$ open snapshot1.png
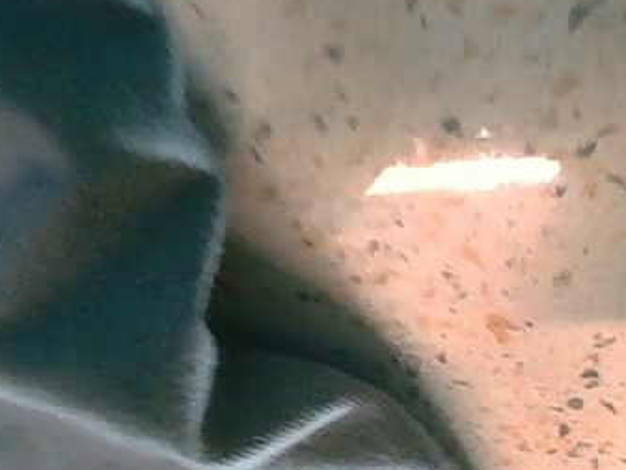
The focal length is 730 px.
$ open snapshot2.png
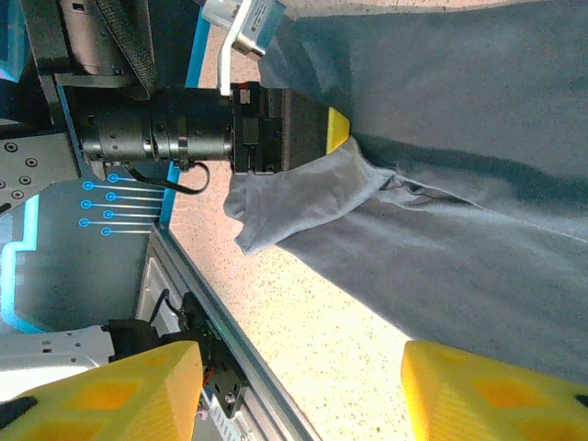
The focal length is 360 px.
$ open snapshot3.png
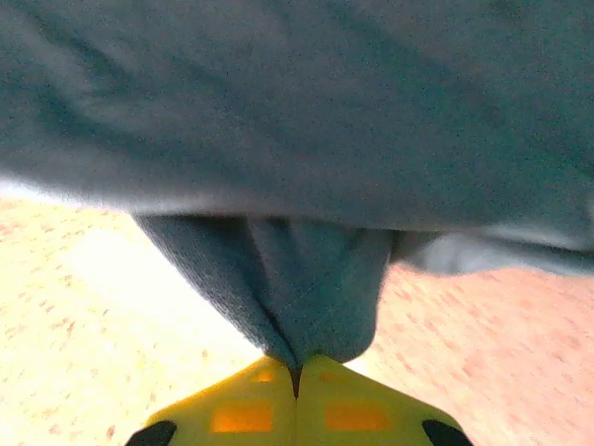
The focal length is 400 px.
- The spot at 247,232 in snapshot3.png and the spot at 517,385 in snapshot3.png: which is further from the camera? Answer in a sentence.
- The spot at 517,385 in snapshot3.png is further.
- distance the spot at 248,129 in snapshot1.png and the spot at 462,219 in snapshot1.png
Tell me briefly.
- ~3.2 cm
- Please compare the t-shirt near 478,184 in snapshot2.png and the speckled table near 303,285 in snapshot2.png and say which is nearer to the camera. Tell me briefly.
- the t-shirt
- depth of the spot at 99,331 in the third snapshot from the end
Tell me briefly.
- Approximately 10.3 cm.
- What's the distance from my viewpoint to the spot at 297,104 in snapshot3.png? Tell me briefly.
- 14.2 cm from the camera.
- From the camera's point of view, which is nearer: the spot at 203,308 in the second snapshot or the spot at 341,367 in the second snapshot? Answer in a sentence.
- The nearer one is the spot at 341,367 in the second snapshot.
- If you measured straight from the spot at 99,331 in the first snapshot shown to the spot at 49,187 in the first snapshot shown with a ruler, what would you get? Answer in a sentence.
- It comes to 2.1 cm.
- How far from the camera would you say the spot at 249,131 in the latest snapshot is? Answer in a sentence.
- I'd estimate 14.3 cm.
